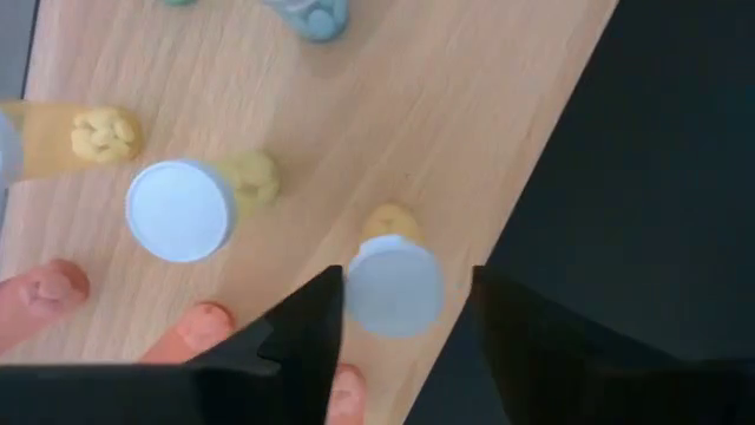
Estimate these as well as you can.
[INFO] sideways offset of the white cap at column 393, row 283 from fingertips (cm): left 0.7
